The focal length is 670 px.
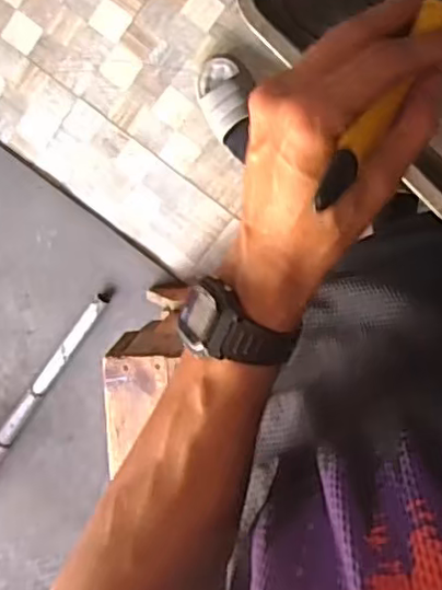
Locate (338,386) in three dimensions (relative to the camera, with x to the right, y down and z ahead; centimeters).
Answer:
(7.3, 5.4, 40.5)

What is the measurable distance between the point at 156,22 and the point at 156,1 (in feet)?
0.133

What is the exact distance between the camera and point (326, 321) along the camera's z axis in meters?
0.499

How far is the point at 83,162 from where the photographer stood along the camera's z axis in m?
1.474

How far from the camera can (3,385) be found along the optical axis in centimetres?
168.6

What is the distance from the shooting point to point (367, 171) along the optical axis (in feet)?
1.014

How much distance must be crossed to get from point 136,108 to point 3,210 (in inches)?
14.74

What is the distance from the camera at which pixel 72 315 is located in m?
1.581

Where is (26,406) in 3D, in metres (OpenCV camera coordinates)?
(-0.422, 0.239, 1.653)

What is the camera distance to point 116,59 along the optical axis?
54.92 inches

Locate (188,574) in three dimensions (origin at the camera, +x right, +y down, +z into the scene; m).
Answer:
(-0.013, 0.139, 0.368)

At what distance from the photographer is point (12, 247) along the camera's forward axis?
1578 mm

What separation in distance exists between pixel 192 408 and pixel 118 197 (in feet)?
3.890

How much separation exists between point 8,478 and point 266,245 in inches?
62.36

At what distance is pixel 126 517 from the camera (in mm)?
362

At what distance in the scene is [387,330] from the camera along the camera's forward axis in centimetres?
42.2
